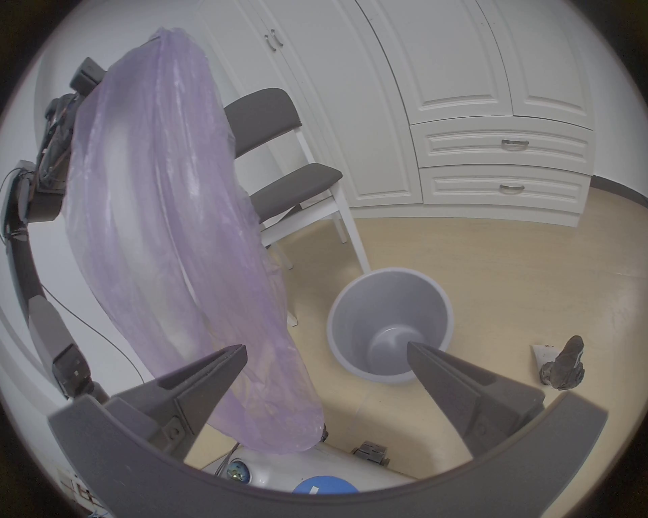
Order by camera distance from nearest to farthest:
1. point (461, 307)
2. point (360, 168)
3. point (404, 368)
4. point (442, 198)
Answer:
point (404, 368) → point (461, 307) → point (442, 198) → point (360, 168)

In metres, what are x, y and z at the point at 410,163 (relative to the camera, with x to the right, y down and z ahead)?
(0.367, -0.410, 0.645)

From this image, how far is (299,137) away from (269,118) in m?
0.14

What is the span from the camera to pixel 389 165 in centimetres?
70.0

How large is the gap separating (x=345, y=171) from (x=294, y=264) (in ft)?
1.88

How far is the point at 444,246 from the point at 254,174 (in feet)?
4.10

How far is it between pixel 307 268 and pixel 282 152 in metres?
0.70

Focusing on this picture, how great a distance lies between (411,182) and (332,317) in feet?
2.30

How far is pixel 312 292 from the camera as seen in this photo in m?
0.76

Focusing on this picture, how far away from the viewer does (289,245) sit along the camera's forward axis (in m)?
1.17

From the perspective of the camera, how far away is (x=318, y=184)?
14.43 inches

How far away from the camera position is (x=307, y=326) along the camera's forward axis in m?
0.63

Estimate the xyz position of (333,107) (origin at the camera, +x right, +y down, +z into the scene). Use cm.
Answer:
(4.0, -66.2, 61.1)

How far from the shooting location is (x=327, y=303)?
0.68 m

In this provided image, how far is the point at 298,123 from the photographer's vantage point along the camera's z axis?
56.2cm

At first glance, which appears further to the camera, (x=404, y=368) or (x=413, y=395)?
(x=404, y=368)

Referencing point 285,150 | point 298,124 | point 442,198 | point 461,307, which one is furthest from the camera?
point 285,150

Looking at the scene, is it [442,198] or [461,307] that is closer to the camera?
[461,307]

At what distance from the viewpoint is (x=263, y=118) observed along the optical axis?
1.715 feet

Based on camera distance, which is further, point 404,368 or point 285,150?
point 285,150

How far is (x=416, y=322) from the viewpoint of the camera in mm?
416

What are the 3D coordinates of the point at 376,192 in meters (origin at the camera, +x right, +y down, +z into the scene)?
(0.269, -0.342, 0.844)

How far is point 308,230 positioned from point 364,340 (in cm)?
88.0
